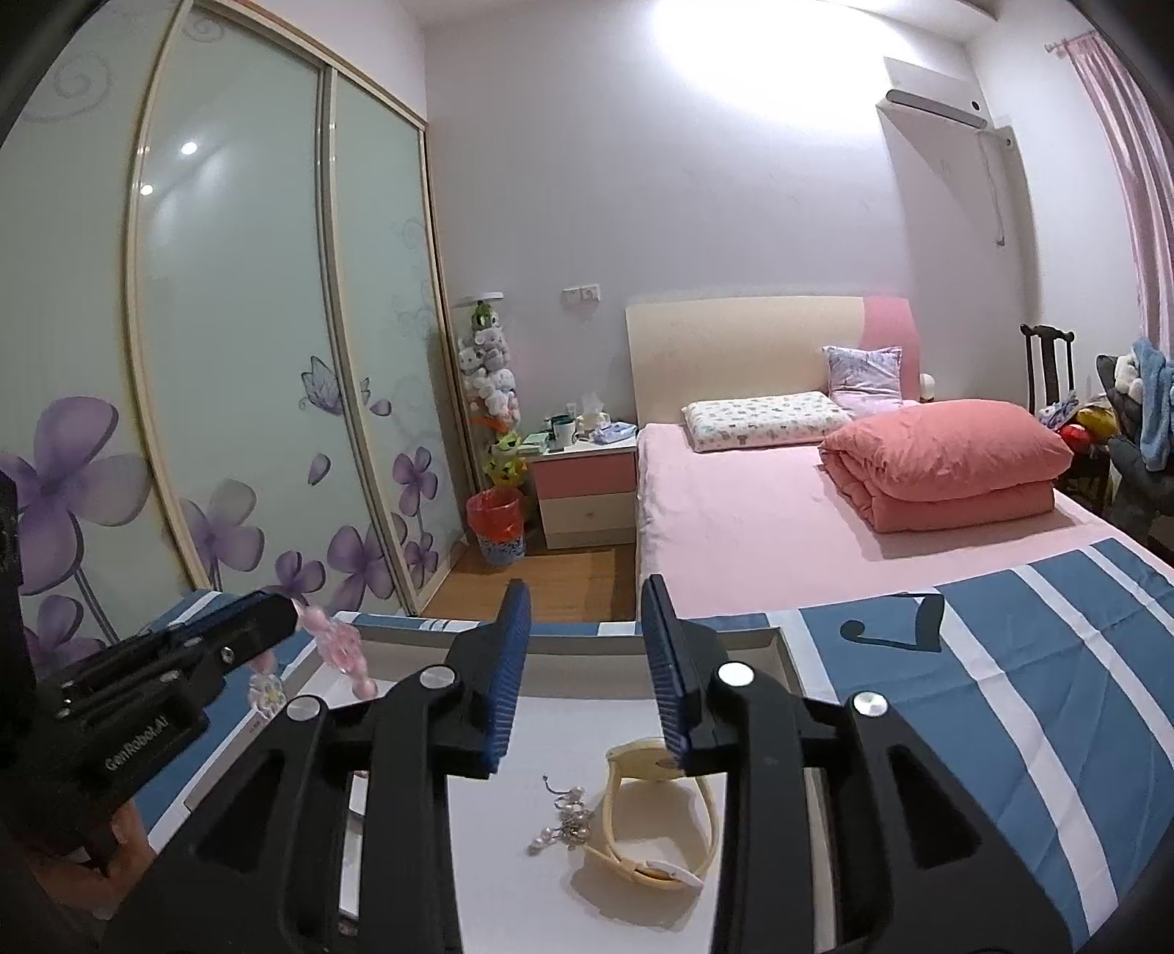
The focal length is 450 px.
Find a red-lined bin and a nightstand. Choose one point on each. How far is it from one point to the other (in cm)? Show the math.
Red-lined bin: pixel (500, 525), depth ≈ 191.5 cm
Nightstand: pixel (584, 492), depth ≈ 194.4 cm
Difference across the image ≈ 38.8 cm
Depth difference = 194.4 − 191.5 = 2.9 cm
Total distance = √(difference across the image² + depth difference²) = √(38.8² + 2.9²) = 38.9 cm
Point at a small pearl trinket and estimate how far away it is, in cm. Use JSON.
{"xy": [566, 815], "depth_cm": 18.2}
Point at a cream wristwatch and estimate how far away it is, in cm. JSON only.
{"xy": [646, 764], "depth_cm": 18.3}
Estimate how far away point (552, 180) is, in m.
1.864
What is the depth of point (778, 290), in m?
1.897
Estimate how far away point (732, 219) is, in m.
1.820
